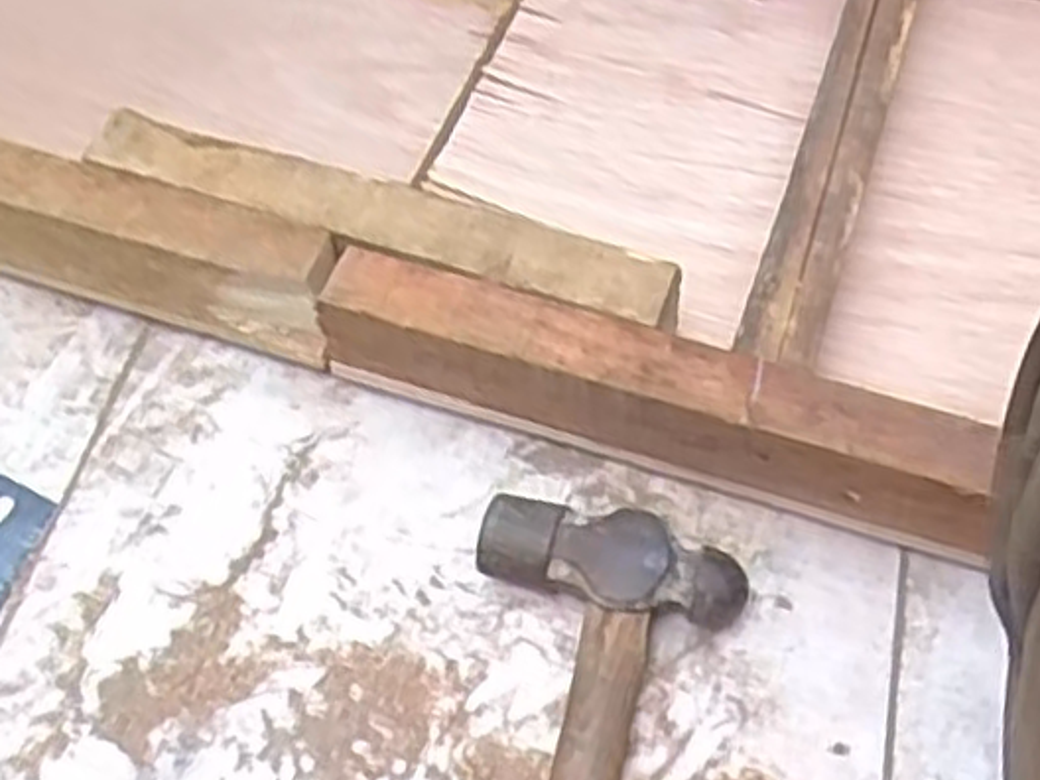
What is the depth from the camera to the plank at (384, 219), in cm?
55.9
